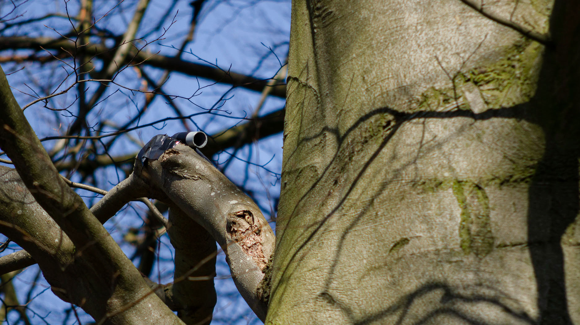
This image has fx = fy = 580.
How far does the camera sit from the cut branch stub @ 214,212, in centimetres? 132.6 cm
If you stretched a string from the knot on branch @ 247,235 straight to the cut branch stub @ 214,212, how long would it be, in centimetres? 10.3 cm
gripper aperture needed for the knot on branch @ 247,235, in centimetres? 6.9 cm
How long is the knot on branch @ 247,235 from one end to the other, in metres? 0.138 m
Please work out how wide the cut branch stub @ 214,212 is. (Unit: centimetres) 12.0 cm
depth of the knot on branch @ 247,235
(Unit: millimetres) 1277 mm
